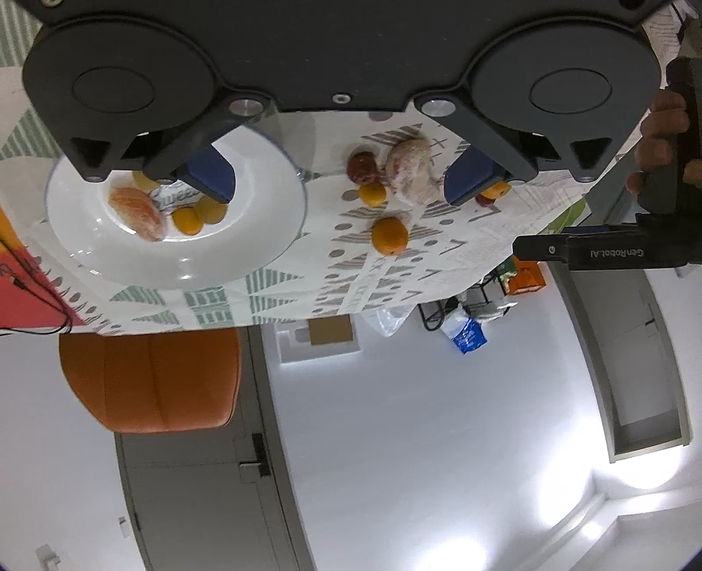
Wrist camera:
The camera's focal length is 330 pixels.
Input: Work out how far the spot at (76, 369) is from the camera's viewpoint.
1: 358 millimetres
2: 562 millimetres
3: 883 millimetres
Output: 2: 562 millimetres
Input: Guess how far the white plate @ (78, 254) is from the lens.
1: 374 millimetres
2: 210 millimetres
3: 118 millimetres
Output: 2: 210 millimetres
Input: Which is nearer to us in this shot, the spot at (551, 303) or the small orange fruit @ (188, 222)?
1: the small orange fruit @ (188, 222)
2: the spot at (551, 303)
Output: 1: the small orange fruit @ (188, 222)
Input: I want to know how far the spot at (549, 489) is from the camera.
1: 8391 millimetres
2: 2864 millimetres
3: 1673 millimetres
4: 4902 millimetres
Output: 3: 1673 millimetres
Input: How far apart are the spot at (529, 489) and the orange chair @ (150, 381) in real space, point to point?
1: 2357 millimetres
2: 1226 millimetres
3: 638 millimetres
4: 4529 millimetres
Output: 1: 2357 millimetres
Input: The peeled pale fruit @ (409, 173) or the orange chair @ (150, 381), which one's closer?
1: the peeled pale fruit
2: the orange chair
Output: 1: the peeled pale fruit
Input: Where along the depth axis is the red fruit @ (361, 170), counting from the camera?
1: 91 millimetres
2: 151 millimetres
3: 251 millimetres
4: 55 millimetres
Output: 3: 251 millimetres
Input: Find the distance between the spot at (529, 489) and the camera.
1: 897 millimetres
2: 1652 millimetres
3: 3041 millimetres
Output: 2: 1652 millimetres
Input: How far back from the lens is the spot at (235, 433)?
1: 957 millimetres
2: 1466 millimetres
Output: 2: 1466 millimetres
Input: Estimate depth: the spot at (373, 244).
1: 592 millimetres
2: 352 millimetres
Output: 2: 352 millimetres
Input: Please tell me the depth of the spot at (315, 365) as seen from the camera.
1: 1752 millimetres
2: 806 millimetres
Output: 1: 1752 millimetres
